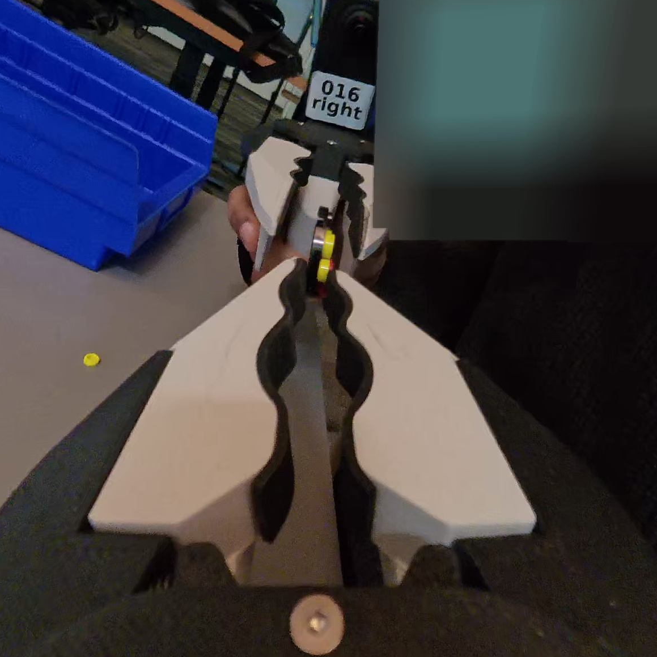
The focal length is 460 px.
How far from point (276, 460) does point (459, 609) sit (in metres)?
0.033

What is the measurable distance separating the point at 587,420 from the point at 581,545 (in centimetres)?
18.3

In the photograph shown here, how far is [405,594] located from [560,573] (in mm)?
22

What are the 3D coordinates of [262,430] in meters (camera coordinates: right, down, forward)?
(-0.012, 0.017, 0.079)

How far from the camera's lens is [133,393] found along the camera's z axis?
3.37 inches

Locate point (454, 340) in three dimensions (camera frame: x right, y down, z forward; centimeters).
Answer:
(10.8, 0.9, 39.8)

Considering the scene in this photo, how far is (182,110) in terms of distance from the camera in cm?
44.8

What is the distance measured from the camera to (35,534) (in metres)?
0.063

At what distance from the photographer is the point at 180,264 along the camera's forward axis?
0.399 m

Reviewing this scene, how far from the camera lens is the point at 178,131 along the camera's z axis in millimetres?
456

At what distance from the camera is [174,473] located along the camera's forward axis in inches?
2.81

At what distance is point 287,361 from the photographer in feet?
0.347

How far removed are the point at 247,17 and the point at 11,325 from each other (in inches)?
60.64

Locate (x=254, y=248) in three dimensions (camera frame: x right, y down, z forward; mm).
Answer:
(-39, -42, 234)

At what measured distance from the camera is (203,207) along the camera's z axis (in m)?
0.525

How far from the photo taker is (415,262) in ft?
1.252
